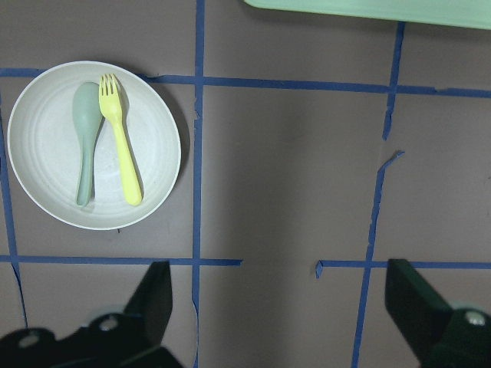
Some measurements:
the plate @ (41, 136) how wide 20cm
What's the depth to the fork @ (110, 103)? About 41cm from the camera.
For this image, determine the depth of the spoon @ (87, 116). It's roughly 42cm from the lens.
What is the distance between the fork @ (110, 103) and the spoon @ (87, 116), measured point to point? They're about 3cm apart.
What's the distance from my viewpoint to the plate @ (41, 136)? The camera is 43cm from the plate @ (41, 136).
